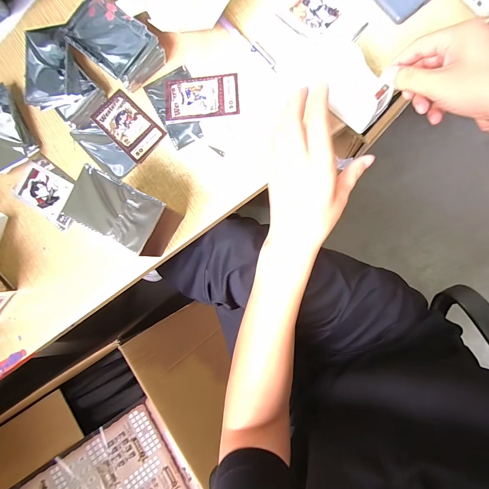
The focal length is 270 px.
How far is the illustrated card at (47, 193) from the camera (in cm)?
41.7
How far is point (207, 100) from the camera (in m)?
0.395
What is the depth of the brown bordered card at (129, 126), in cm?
41.1
